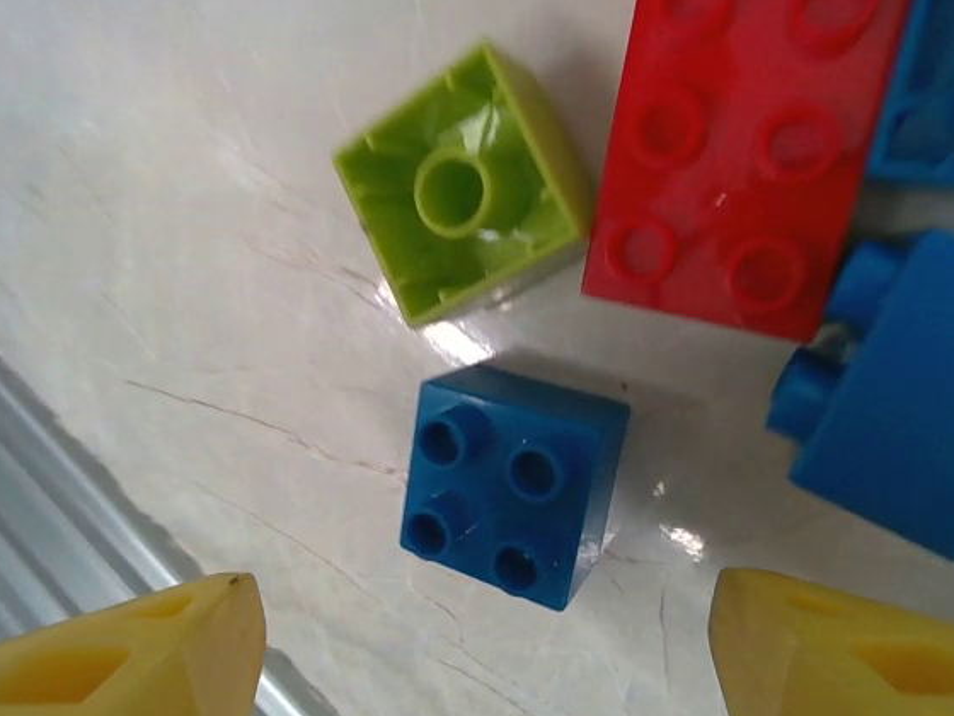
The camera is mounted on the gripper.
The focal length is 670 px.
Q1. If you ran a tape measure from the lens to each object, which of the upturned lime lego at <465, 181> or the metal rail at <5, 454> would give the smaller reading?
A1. the upturned lime lego

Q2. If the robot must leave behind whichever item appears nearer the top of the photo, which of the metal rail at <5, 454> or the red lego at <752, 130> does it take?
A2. the metal rail

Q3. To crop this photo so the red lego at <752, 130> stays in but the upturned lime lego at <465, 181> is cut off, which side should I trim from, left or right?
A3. left

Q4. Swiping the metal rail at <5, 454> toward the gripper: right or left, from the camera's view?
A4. right

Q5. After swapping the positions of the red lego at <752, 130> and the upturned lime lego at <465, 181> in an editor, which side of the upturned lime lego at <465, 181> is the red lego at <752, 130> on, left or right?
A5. left

